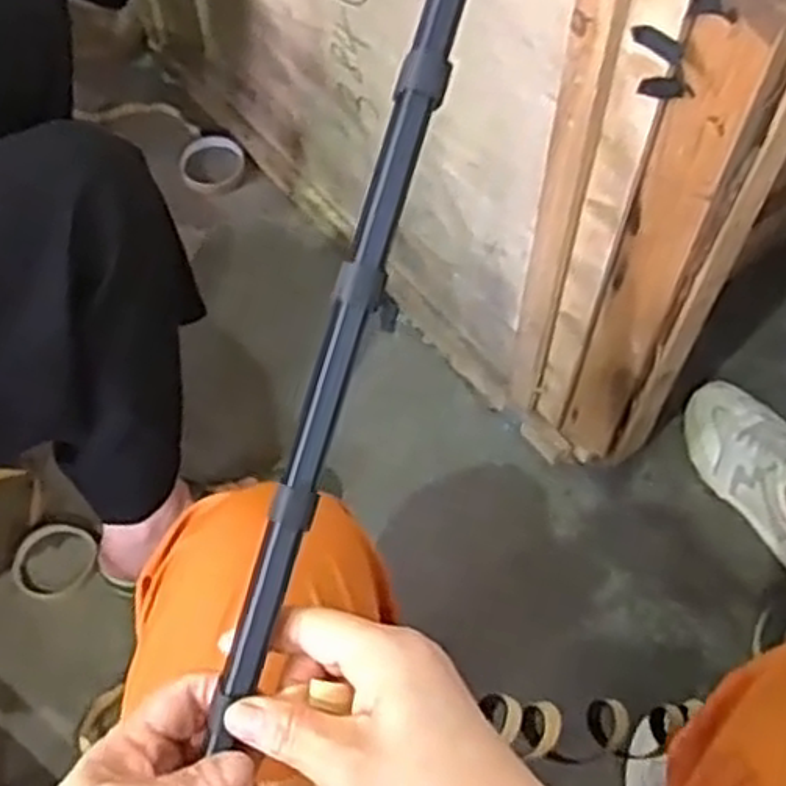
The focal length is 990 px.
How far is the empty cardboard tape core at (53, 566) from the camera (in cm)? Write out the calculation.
Edges: (12, 562), (97, 562)
Real size ≈ 8.6 cm
Size in the image = 97 − 12 = 85 px
Depth = focal length × real size ÷ size in the image = 990 × 8.6 ÷ 85 = 100.2 cm
